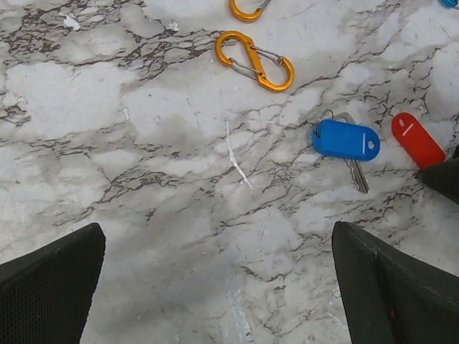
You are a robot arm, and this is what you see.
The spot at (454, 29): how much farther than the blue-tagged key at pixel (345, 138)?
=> roughly 1.6in
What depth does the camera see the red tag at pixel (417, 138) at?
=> roughly 10.0in
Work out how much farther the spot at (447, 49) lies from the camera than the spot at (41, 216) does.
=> roughly 3.1in
